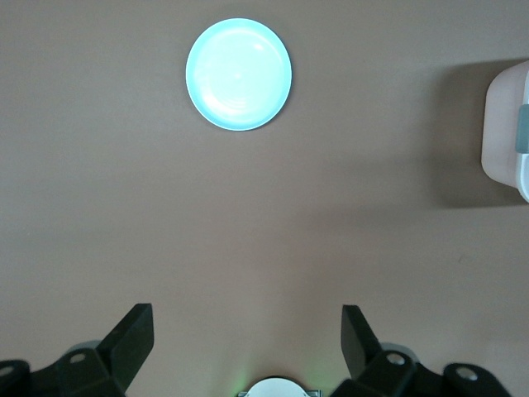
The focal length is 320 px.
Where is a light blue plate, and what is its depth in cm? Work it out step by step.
Pixel: (237, 68)
Edge pixels: (238, 18), (238, 130)
Span in pixels = 130 − 18 = 112 px
Physical span ≈ 18.5 cm
Depth = focal length × physical span ÷ span in pixels = 320 × 18.5 ÷ 112 = 52.9 cm
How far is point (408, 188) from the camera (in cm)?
60.3
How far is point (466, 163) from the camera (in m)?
0.587
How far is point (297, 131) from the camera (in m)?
0.589
